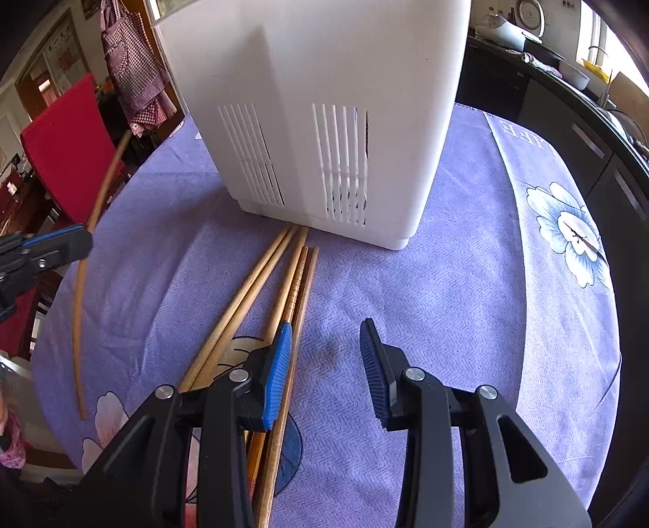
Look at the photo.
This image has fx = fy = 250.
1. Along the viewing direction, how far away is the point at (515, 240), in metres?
Around 0.154 m
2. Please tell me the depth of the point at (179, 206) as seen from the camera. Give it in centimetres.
Around 20.6 cm
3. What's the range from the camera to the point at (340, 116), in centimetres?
Around 8.7 cm
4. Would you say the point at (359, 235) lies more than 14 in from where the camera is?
No
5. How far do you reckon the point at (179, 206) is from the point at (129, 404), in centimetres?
Around 17.9 cm
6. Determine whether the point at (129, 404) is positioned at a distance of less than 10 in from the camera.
Yes
